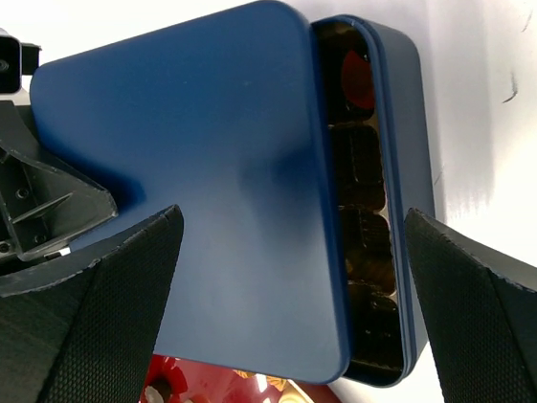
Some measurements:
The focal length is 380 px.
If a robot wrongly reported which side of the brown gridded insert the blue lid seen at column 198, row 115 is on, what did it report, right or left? right
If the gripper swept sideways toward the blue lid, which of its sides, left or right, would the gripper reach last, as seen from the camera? left
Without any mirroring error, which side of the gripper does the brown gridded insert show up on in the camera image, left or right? right
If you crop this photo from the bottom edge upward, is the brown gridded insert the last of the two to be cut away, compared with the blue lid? no
